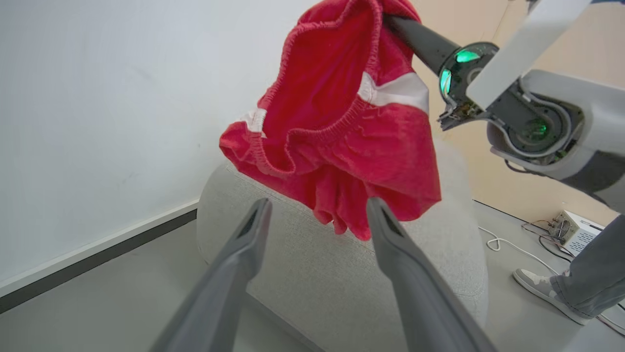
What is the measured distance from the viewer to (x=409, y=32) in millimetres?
192

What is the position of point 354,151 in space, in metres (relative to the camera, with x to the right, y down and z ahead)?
(0.036, -0.030, 0.204)

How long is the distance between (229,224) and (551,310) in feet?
3.726

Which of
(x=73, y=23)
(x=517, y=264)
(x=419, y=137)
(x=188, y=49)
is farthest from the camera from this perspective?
(x=517, y=264)

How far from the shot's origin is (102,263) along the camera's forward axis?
0.573 m

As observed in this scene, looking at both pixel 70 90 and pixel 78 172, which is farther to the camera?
pixel 78 172

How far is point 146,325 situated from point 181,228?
31.1 cm

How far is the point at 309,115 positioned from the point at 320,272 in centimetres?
26.3

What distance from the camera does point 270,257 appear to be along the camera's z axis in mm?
424

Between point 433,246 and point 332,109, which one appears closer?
point 332,109

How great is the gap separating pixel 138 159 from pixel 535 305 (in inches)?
52.63

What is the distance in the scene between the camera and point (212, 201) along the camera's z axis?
47.5cm

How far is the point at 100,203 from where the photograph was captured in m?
0.516

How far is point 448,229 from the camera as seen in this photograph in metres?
0.418

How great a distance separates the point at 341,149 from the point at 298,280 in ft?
0.924

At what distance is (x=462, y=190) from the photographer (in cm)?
59.2

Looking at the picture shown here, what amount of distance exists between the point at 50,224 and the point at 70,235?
5.0 centimetres

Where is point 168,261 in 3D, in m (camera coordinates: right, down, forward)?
(-0.388, 0.202, 0.631)

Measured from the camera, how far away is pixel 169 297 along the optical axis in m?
0.547

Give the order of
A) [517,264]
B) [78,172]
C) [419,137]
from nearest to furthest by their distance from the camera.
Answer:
[419,137], [78,172], [517,264]

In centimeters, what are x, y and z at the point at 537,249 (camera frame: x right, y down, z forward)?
(113.8, 32.0, 116.2)

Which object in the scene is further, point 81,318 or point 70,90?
point 81,318

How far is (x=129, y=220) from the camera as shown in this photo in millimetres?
593
